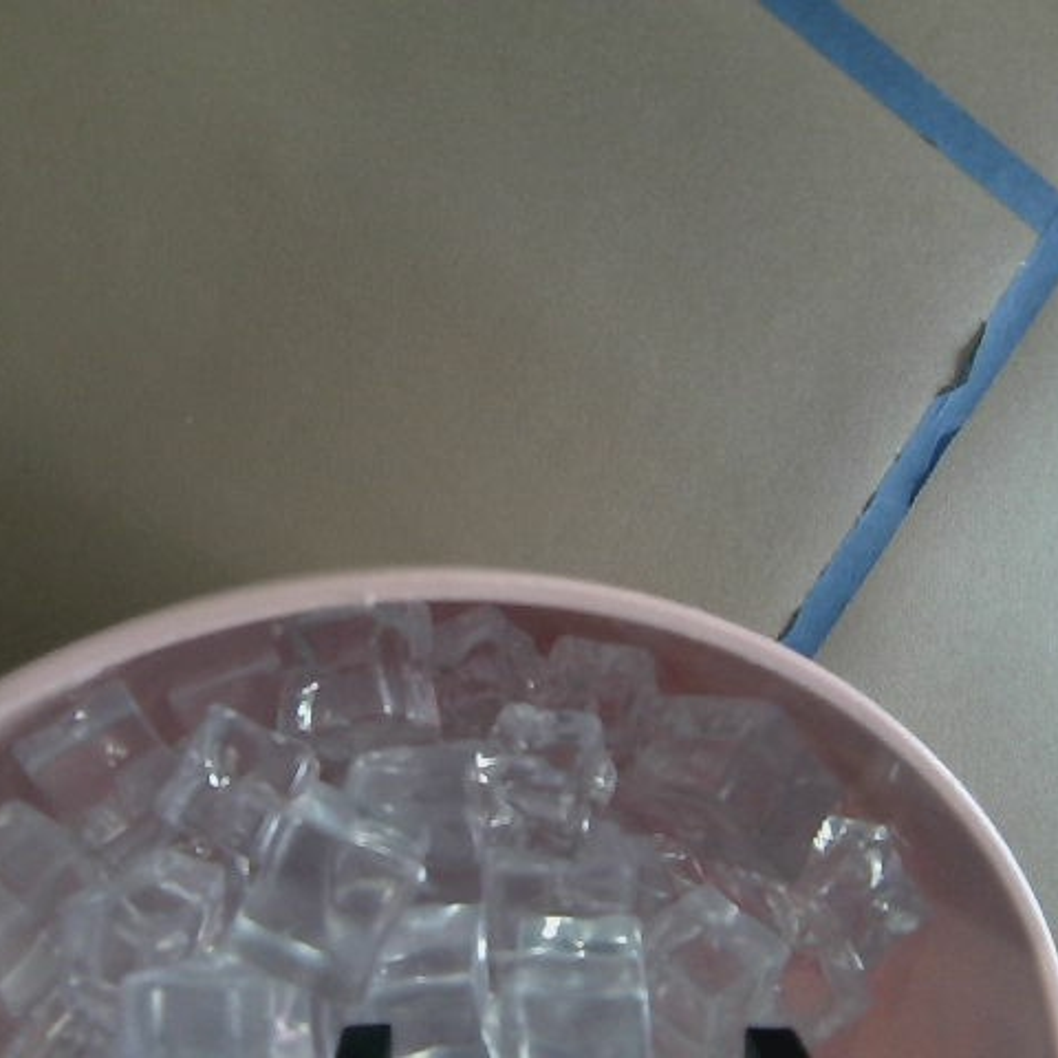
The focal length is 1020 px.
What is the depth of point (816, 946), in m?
0.17
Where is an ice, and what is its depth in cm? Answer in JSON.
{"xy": [338, 871], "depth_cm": 16.2}
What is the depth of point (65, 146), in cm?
19.4
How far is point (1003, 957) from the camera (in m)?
0.15
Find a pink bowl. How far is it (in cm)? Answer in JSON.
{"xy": [975, 986], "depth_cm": 16.1}
